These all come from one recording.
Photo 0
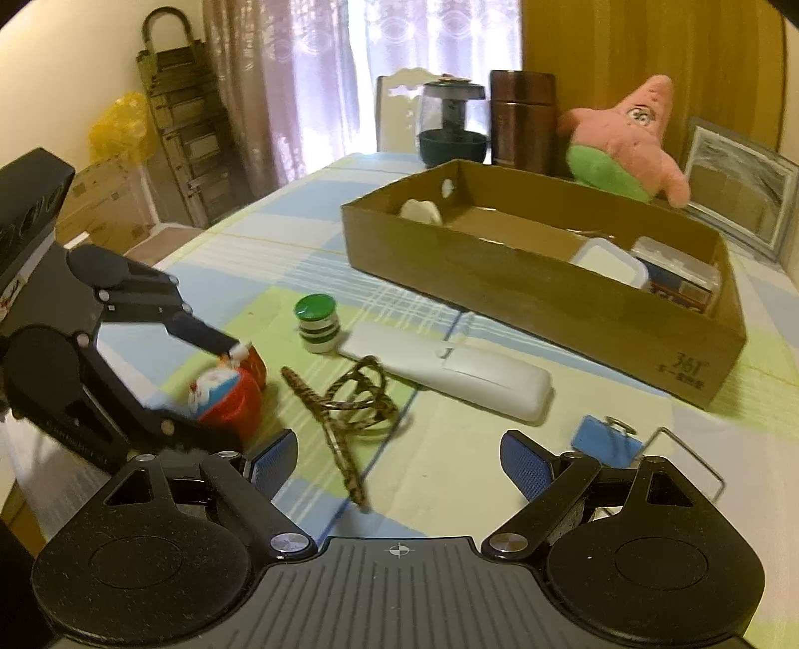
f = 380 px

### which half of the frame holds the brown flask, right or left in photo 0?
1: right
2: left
1

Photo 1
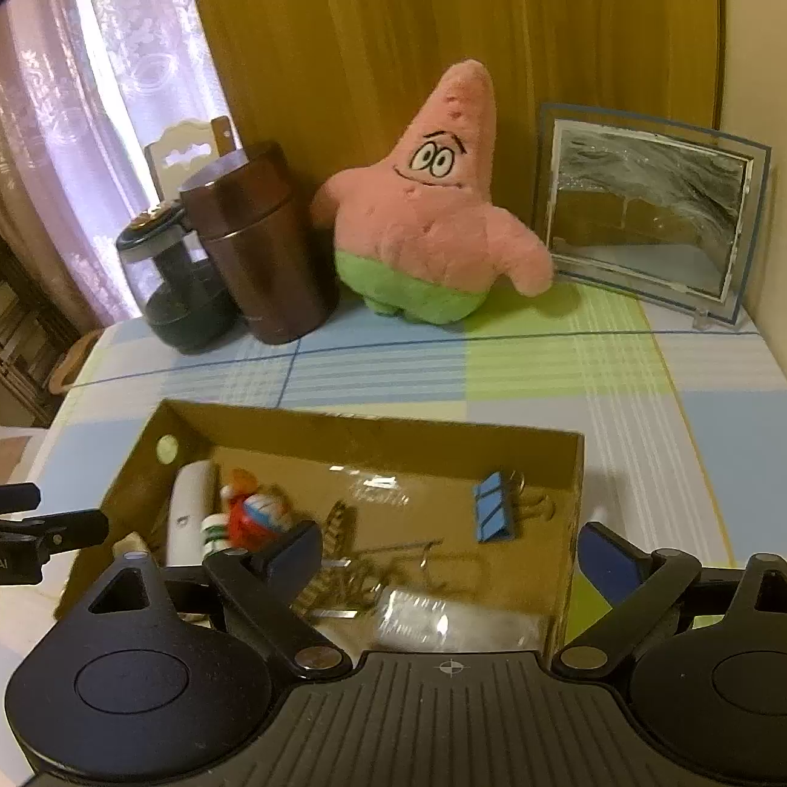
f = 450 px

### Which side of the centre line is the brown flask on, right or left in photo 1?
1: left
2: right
1

